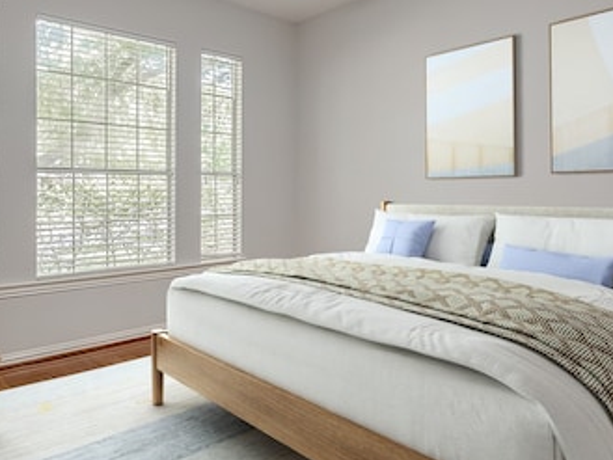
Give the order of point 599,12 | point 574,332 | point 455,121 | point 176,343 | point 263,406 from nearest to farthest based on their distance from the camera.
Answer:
point 574,332
point 263,406
point 176,343
point 599,12
point 455,121

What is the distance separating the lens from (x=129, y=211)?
3852 mm

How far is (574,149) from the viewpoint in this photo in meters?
3.25

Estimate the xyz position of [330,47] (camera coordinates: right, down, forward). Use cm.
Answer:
(21, -175, 464)

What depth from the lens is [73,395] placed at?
277cm

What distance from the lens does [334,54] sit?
15.1 feet

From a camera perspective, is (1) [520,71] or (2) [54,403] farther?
(1) [520,71]

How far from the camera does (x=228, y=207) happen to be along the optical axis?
14.9ft

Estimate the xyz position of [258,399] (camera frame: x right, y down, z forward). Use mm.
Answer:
(-207, 666, 2048)

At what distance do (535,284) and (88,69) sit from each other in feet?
10.6

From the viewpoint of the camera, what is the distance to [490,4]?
352cm

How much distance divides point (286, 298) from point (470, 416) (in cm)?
85

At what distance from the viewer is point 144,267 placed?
13.0 feet

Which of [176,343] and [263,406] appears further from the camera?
[176,343]

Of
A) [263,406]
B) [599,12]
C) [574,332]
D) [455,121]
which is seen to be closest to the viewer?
[574,332]

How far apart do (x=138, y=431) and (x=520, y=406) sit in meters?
1.78

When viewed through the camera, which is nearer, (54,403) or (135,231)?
(54,403)

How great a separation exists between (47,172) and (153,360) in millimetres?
1671

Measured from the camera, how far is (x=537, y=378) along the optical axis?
1.33 metres

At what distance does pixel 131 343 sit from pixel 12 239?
117cm

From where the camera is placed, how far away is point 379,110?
14.1 feet

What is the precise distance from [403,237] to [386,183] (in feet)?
3.13

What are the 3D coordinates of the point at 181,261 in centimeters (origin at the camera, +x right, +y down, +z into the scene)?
(-109, 25, 422)
